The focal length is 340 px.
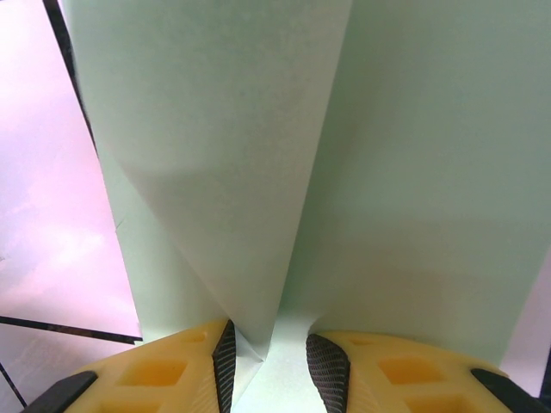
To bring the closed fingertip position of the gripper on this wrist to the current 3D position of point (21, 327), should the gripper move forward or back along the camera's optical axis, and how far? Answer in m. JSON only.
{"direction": "forward", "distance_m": 0.026}

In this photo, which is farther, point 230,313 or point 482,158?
point 230,313

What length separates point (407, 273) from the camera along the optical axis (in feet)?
0.237

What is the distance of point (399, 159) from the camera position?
6.6cm

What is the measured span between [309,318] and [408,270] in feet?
0.094

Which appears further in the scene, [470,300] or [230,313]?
[230,313]

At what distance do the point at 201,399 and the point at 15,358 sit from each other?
0.377ft

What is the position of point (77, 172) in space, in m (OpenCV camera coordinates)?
(-0.046, -0.009, 0.079)

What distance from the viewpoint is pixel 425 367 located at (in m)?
0.068

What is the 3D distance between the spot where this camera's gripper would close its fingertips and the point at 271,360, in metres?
0.010

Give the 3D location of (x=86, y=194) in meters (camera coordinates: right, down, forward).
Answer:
(-0.046, -0.004, 0.082)

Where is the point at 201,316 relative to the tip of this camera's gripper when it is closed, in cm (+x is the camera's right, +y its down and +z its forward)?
(-2.2, -0.5, 0.1)

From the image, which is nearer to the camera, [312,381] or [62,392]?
[62,392]

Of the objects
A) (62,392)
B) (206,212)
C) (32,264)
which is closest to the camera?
(62,392)

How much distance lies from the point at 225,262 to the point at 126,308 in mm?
35

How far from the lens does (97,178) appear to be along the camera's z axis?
7.9 centimetres

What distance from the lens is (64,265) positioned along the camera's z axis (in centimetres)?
9.6

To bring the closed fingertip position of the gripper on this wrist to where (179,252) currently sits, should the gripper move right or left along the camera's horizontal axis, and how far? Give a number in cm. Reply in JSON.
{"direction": "left", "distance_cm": 2.6}

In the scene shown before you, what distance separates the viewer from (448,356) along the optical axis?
0.067 metres

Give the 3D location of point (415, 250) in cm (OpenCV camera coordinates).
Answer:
(2.9, 0.8, 7.0)

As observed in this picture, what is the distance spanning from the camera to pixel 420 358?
6.9 cm

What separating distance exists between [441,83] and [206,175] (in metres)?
0.049

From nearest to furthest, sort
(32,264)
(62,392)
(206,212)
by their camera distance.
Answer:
(62,392), (206,212), (32,264)

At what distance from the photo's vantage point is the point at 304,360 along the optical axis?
0.093 meters

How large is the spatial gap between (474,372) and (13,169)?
4.41 inches

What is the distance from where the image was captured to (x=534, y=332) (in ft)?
0.207

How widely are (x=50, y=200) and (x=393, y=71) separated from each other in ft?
0.279
